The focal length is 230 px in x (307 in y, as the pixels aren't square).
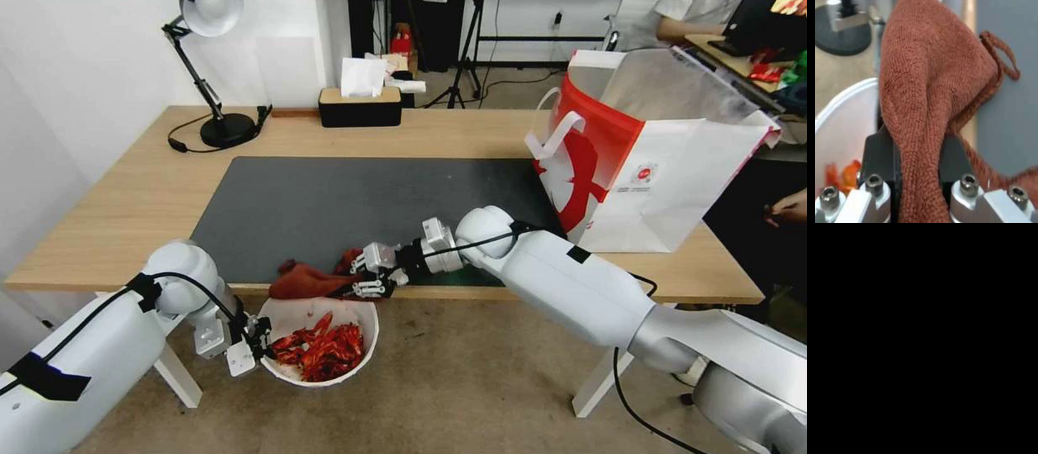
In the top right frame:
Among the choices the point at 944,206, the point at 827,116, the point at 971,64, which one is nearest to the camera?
the point at 944,206

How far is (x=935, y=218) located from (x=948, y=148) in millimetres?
30

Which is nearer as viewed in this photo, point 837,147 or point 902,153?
point 902,153

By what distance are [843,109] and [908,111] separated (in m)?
0.173

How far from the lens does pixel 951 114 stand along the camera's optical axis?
0.440ft

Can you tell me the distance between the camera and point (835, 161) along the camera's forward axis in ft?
0.864

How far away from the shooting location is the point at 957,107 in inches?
5.51

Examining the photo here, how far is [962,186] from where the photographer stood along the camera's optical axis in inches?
3.72

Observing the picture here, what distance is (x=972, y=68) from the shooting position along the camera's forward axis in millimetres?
154

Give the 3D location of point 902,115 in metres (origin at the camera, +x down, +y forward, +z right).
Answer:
(0.002, 0.115, -0.012)

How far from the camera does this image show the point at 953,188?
0.096 meters

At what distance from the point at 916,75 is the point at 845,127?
17.8cm

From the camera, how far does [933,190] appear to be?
99 millimetres

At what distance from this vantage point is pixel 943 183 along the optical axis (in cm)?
10.0

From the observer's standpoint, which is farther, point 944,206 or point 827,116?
point 827,116

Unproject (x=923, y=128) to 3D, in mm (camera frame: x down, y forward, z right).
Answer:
(6, 113, -2)

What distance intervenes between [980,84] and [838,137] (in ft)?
0.595

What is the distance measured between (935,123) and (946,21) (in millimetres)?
60

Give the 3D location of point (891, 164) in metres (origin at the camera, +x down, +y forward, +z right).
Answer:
(0.018, 0.104, -0.016)

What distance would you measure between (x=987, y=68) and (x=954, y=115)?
0.131ft

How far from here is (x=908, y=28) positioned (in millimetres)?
138

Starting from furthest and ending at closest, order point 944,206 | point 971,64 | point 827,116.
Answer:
point 827,116 → point 971,64 → point 944,206
